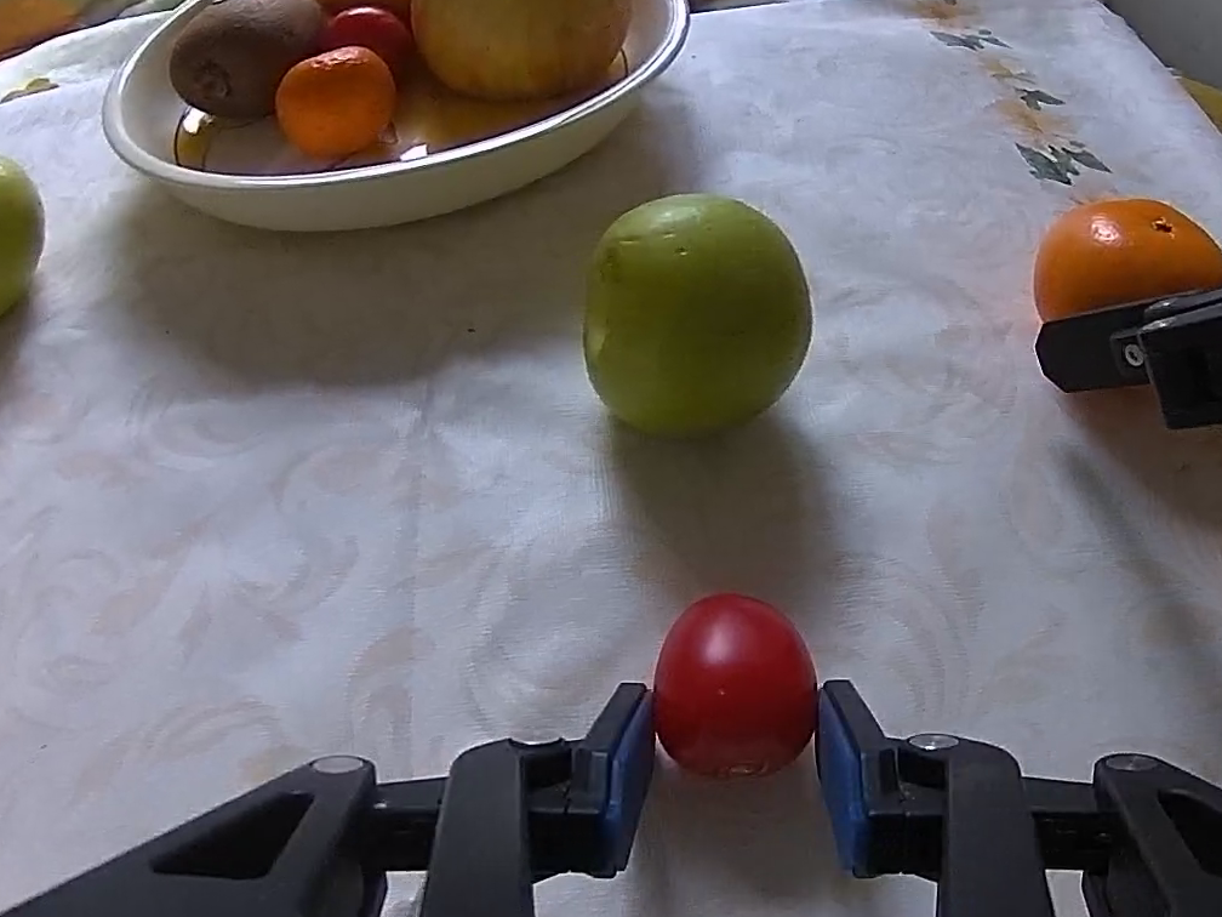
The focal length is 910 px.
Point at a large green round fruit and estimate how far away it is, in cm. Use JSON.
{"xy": [695, 312], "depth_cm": 17.6}
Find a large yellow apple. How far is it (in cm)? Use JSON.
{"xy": [519, 1], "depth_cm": 23.4}
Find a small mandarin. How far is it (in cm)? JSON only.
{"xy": [337, 101], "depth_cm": 22.6}
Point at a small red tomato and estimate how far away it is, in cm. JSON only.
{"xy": [736, 700], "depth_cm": 13.8}
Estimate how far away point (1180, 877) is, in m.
0.07
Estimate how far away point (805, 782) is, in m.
0.16
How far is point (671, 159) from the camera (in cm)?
26.8
